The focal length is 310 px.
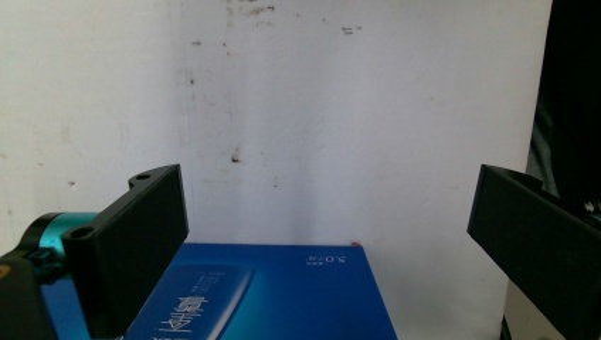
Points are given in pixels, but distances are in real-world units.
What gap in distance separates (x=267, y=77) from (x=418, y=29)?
0.131 meters

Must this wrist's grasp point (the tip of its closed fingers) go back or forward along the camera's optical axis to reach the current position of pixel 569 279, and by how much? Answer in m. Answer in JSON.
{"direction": "back", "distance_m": 0.045}

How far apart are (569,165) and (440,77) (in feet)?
0.788

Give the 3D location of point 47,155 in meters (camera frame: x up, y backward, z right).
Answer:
(0.013, -0.281, -0.232)

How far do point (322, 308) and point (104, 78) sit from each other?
25.9cm

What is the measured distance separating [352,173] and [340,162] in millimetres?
14

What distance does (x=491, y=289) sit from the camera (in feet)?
0.957

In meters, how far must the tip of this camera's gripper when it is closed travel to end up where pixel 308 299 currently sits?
0.120

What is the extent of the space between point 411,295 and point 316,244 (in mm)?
106

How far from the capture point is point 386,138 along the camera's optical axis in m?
0.268

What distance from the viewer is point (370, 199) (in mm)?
278

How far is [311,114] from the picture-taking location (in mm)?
265

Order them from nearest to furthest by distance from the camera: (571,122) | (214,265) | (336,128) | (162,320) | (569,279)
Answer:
(569,279)
(162,320)
(214,265)
(336,128)
(571,122)

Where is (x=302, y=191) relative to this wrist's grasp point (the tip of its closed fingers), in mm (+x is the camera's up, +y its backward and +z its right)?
(-14, -166, -7)

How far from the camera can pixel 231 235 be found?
28.9 cm

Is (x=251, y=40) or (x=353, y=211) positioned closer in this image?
(x=251, y=40)

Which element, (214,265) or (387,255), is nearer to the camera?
(214,265)

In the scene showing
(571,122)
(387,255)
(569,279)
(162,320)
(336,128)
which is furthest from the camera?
(571,122)

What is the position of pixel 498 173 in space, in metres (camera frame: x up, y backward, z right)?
(-0.001, -0.089, 0.058)

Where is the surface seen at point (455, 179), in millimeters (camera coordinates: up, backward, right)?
(-9, -273, 140)

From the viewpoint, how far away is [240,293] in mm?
207

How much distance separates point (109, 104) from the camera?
27.0 centimetres

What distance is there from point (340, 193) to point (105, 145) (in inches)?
8.58

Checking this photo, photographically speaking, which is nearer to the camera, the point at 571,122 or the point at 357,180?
the point at 357,180

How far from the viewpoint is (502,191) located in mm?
87

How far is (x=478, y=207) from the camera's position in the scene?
0.098 meters

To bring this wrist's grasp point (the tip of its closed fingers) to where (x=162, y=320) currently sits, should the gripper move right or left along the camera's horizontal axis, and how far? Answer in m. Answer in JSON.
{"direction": "left", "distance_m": 0.091}
